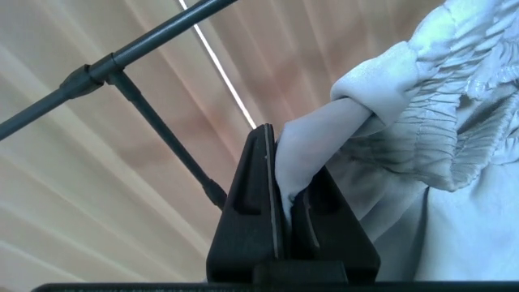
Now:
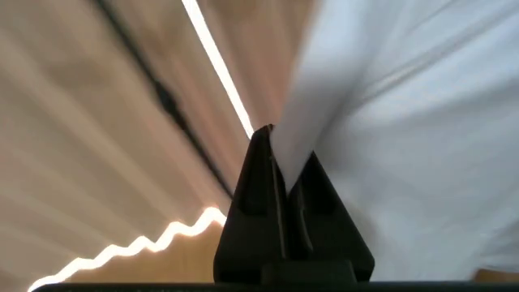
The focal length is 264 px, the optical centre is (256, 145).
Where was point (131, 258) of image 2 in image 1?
out of view
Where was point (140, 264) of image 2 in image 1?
out of view
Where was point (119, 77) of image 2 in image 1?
[176, 160]
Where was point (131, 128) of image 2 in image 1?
[185, 199]
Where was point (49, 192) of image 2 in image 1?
[116, 252]
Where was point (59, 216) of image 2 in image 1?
[124, 272]
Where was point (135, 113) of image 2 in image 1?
[188, 187]
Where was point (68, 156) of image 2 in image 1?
[133, 223]
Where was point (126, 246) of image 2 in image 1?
out of view
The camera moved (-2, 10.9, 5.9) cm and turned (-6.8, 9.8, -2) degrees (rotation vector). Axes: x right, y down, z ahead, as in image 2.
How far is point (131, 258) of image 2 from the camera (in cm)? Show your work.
Same point in image 1: out of view, so can't triangulate
Estimated depth ≈ 111.9 cm
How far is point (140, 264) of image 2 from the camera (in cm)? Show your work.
Same point in image 1: out of view, so can't triangulate
Estimated depth ≈ 108.2 cm
